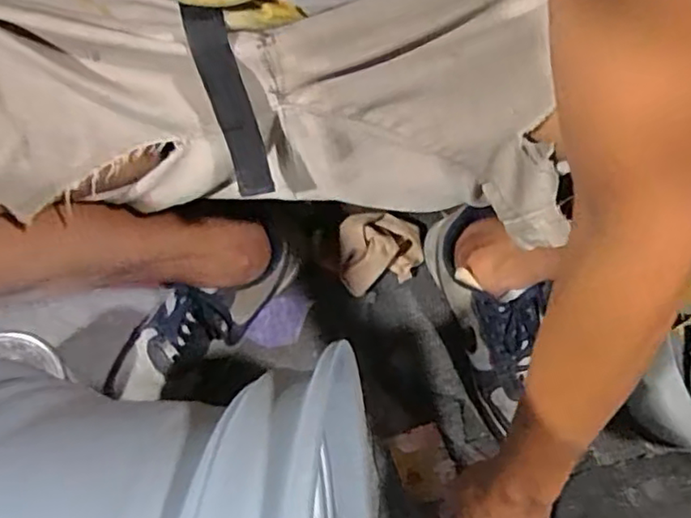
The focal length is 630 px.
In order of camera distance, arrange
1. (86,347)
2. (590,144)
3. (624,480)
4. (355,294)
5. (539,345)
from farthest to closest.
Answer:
(86,347)
(355,294)
(624,480)
(539,345)
(590,144)

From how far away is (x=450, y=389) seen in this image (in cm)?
62.9

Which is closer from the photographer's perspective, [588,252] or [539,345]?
[588,252]

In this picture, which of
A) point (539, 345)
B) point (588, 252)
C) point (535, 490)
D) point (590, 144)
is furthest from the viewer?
point (535, 490)

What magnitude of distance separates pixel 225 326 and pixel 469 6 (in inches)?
15.00

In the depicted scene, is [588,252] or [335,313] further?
[335,313]

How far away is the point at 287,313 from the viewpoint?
0.679m

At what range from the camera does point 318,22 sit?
0.366 m

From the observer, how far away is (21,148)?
40.4cm

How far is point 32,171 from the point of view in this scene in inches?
16.14

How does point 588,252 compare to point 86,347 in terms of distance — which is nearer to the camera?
point 588,252

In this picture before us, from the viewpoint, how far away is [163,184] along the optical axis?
46.3 centimetres

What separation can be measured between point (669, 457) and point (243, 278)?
0.440 metres

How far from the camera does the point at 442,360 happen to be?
2.105 feet

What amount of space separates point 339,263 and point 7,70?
37.5cm

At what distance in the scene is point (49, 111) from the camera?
41.1cm

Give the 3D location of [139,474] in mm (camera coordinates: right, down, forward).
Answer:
(-99, 105, 313)

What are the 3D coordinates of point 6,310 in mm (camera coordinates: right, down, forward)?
(-381, 58, 732)

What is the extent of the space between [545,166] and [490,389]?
0.259 meters

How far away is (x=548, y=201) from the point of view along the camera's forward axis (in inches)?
16.98

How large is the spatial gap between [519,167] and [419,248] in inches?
10.76

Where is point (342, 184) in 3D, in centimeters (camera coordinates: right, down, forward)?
(-0.2, -5.4, 45.9)

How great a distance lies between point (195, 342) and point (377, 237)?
20.9cm
